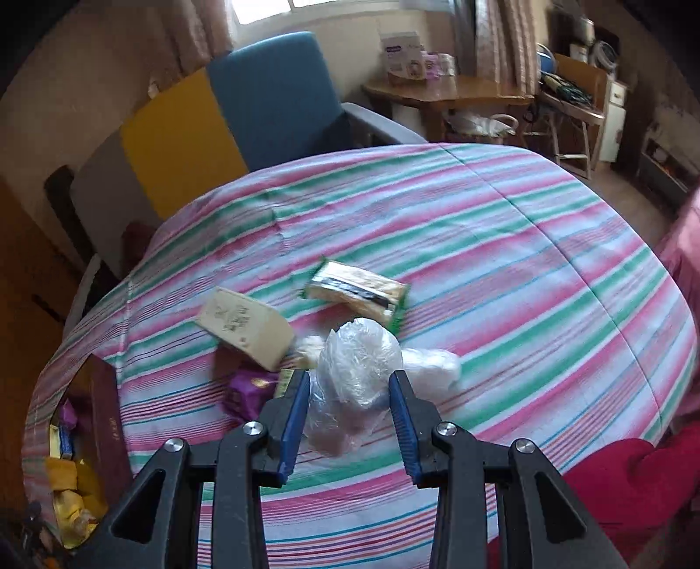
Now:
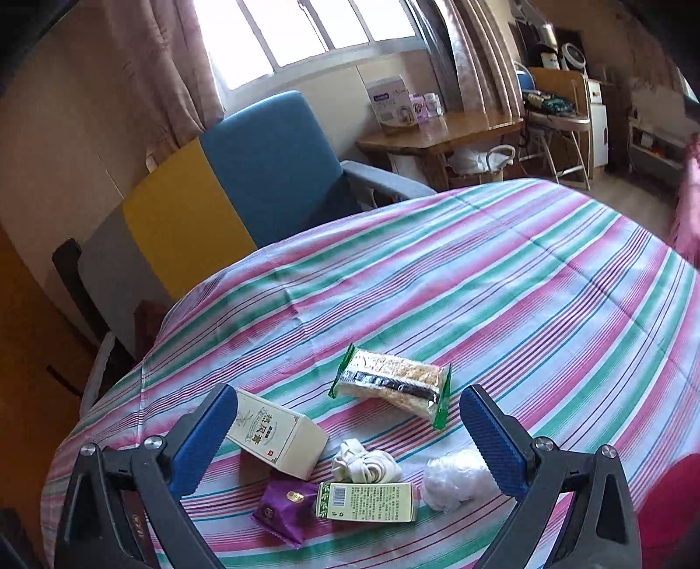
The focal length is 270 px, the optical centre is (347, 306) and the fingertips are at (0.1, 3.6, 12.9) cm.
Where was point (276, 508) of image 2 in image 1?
[242, 392]
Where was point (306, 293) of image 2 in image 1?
[291, 213]
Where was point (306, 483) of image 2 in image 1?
[272, 374]
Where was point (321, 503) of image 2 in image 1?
[282, 386]
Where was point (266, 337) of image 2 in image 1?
[250, 249]
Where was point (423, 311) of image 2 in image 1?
[393, 239]
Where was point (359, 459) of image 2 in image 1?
[319, 349]
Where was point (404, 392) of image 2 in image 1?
[365, 297]
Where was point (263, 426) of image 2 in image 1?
[239, 317]
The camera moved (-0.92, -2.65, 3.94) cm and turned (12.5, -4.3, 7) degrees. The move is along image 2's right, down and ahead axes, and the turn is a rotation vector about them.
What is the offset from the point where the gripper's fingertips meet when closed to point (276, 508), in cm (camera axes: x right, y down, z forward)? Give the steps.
Same point in image 1: (242, 392)
Lens distortion: too large to triangulate
Depth ≈ 16.2 cm
Right of the camera ≈ -5.6 cm
Down from the camera ≈ 15.8 cm
From the fingertips = (right, down, depth) - fingertips = (-5.6, 15.8, 16.2) - (0.1, 3.6, 12.9) = (-5.7, 12.2, 3.3) cm
If I closed now, would that point be between the fingertips? no
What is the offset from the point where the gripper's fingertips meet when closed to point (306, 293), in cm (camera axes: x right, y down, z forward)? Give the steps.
Same point in image 1: (291, 213)
Lens distortion: too large to triangulate
Depth ≈ 38.4 cm
Right of the camera ≈ -6.0 cm
Down from the camera ≈ -1.8 cm
From the fingertips = (right, down, depth) - fingertips = (-6.0, -1.8, 38.4) - (0.1, 3.6, 12.9) = (-6.1, -5.4, 25.5) cm
If I closed now, would that point be between the fingertips? no
